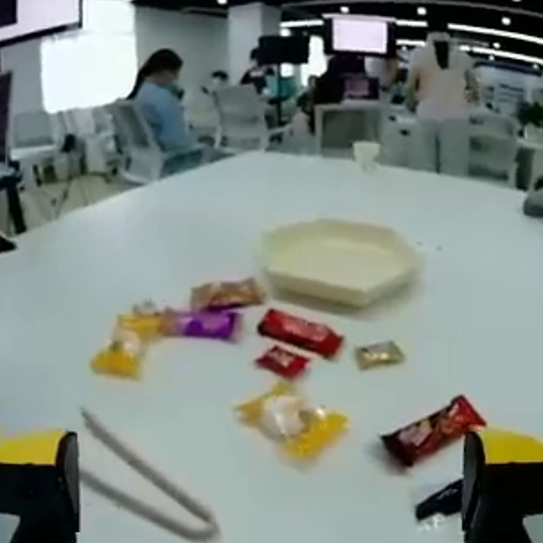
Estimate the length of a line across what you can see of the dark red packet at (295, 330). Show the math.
True size ≈ 8.2 cm
Endpoints: (262, 319), (341, 346)
Size in pixels = sqrt((341 - 262)^2 + (346 - 319)^2) = 83 px
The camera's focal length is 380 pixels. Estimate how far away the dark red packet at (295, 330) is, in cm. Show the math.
Distance from the camera = focal length * true size / size in pixels = 380 * 8.2 / 83 = 37.5 cm
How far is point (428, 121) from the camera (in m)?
2.197
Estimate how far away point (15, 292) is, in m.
0.448
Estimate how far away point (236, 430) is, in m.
0.266
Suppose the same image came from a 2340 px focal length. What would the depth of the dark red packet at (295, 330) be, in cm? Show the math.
Distance from the camera = focal length * true size / size in pixels = 2340 * 8.2 / 83 = 231.2 cm
